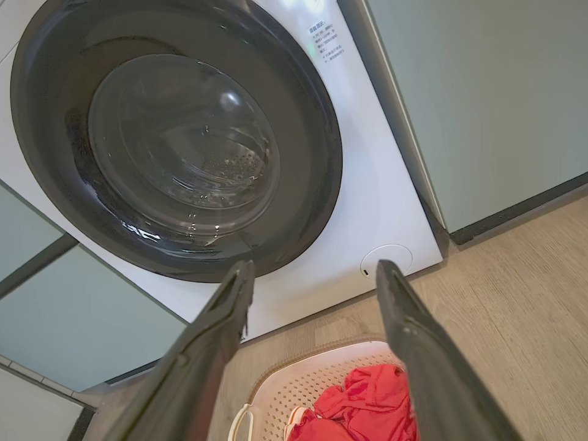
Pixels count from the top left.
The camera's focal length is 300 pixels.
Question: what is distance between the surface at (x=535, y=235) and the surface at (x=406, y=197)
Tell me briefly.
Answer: Close to 30.7 centimeters.

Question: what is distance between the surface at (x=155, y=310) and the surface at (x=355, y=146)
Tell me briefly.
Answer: Close to 59.6 centimeters.

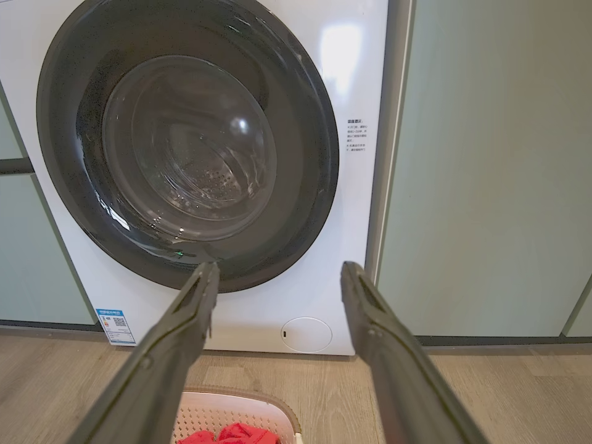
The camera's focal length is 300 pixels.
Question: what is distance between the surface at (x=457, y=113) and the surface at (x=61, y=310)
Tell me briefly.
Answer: Close to 92.0 centimeters.

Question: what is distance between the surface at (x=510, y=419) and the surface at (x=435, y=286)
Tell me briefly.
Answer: Close to 28.7 centimeters.

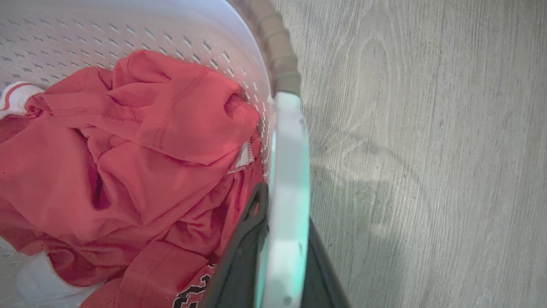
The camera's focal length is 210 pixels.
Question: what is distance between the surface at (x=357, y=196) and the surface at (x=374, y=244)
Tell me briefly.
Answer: Close to 5.3 centimeters.

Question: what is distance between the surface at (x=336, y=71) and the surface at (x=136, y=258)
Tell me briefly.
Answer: Close to 24.5 centimeters.

